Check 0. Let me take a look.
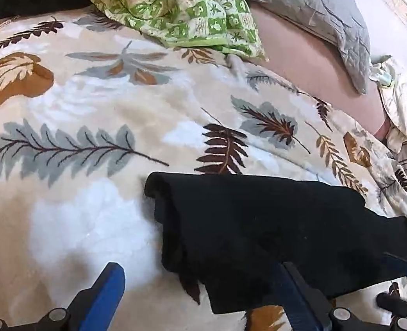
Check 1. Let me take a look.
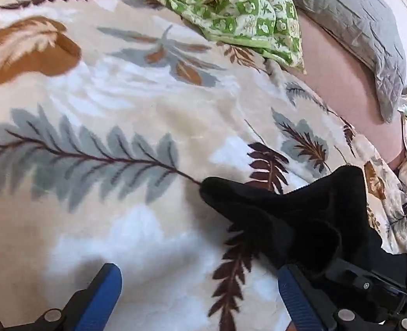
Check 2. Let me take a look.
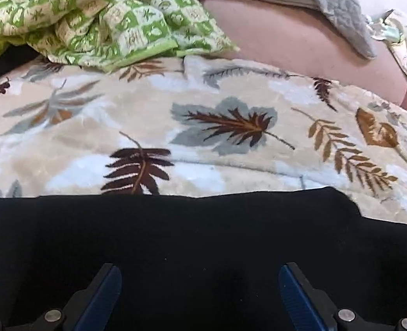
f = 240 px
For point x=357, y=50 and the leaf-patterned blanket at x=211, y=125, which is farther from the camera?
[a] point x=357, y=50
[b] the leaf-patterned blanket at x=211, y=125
a
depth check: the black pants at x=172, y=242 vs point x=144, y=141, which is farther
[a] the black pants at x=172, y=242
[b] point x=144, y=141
b
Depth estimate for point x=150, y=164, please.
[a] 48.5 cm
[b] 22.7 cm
b
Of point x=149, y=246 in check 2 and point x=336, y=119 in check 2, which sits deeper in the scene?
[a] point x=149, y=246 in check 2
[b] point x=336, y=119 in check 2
b
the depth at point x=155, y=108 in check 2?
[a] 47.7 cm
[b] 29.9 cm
b
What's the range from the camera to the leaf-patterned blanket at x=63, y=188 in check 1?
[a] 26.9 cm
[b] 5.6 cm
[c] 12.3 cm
c
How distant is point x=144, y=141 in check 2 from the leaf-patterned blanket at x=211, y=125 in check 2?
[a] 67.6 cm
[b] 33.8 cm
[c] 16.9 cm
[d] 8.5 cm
d
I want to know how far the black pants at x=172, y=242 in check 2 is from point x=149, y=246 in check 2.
1.6 cm
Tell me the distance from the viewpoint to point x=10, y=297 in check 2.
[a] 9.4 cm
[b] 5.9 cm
a
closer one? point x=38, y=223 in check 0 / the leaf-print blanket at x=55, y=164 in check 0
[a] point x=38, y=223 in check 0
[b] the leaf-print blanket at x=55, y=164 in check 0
a
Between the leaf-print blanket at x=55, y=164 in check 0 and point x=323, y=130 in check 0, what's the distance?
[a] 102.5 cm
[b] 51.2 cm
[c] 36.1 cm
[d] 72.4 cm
b
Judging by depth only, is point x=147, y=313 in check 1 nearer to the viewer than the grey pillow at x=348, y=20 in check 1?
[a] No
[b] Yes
b
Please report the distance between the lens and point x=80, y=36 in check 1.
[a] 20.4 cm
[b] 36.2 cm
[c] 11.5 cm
a
